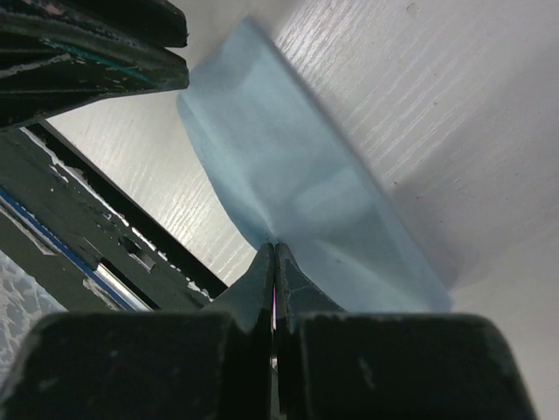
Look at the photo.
Question: What lateral offset separates the light blue cloth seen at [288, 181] from the gripper's fingertips, in centimeters? Reply in plain English.
Answer: 0.6 cm to the right, roughly.

Question: How much distance separates the camera from the light blue cloth, in centimeters? Reply in plain English.
Answer: I'd say 14.6 cm.

